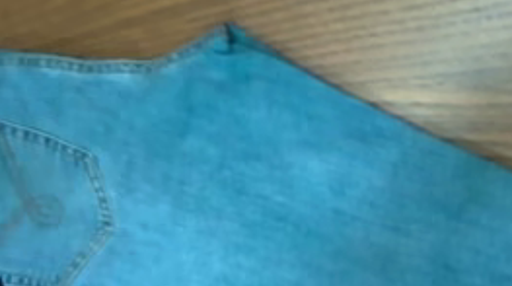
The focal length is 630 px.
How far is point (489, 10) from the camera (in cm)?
40.3
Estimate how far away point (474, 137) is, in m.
0.406
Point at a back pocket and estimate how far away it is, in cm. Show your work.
Position in the image: (24, 218)
Edge pixels: (10, 285), (36, 131)
Span in the image = √((36 - 10)² + (285 - 131)²) = 156 px
True span ≈ 12.3 cm
Depth = focal length × true span / span in the image = 630 × 12.3 / 156 = 49.7 cm
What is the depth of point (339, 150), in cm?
42.8
